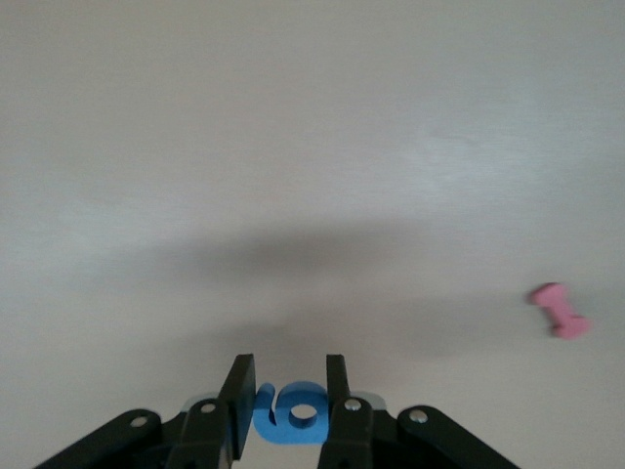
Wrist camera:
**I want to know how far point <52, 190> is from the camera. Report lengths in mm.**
Roughly 262 millimetres.

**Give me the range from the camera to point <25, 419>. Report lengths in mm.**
Roughly 280 millimetres.

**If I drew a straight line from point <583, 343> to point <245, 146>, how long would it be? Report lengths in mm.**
Roughly 235 millimetres.

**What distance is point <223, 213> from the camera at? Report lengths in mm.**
Roughly 245 millimetres.

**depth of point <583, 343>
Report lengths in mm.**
Roughly 218 millimetres.

